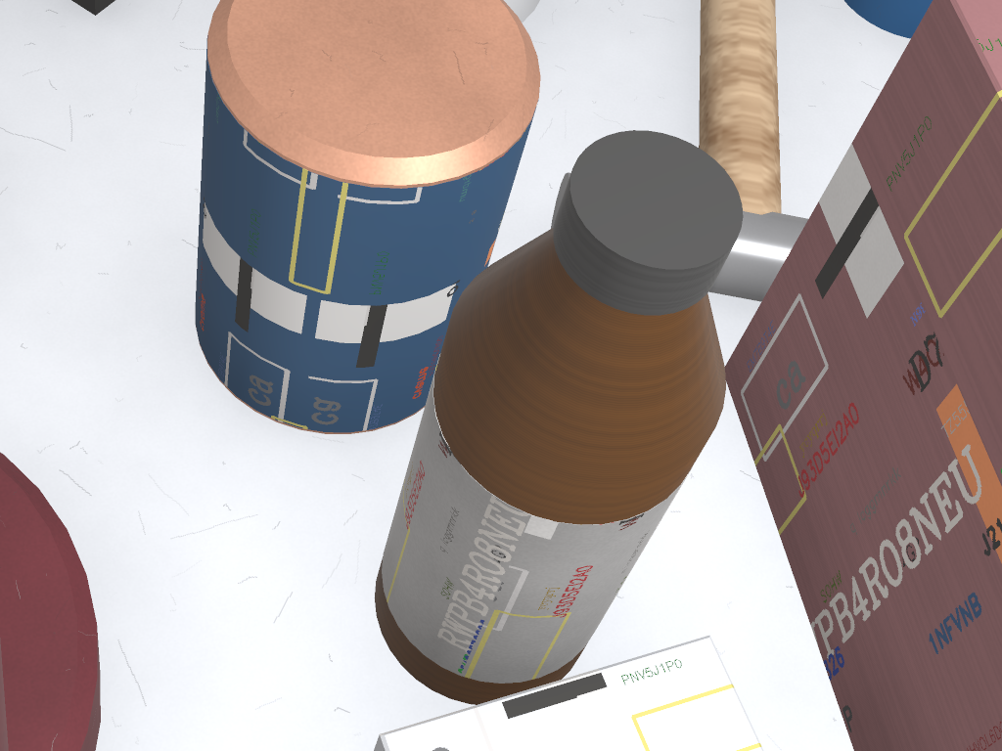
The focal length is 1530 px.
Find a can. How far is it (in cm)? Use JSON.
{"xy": [351, 195], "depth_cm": 32.1}
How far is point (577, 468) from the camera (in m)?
0.279
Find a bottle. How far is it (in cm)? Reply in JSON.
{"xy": [561, 422], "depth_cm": 27.5}
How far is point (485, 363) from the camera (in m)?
0.280
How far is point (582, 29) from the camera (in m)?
0.510
